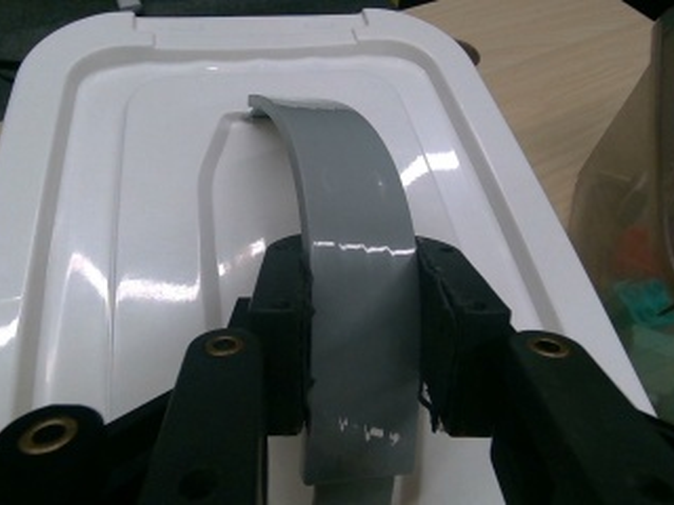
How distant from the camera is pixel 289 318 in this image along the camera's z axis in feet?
0.25

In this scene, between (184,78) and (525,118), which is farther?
(525,118)

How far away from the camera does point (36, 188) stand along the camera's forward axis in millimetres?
181

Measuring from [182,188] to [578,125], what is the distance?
373mm

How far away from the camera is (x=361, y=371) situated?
0.09 m

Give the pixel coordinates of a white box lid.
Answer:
(85, 243)

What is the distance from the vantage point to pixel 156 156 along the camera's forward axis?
0.697ft

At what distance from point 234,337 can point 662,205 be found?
0.687 ft

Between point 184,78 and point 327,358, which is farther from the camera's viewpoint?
point 184,78

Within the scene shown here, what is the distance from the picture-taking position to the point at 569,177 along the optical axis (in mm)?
385

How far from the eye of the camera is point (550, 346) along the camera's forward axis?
7.2 centimetres

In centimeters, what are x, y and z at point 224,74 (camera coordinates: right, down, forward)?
(-6.1, -9.7, 24.5)

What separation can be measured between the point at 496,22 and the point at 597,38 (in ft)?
0.36

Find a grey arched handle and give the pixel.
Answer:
(354, 274)

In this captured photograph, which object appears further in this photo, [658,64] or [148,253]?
[658,64]

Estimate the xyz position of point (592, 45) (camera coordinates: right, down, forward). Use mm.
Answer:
(273, -222, 495)

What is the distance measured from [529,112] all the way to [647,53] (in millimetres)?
189

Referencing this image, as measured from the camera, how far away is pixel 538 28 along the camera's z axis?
503 millimetres

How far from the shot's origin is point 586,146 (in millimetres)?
409
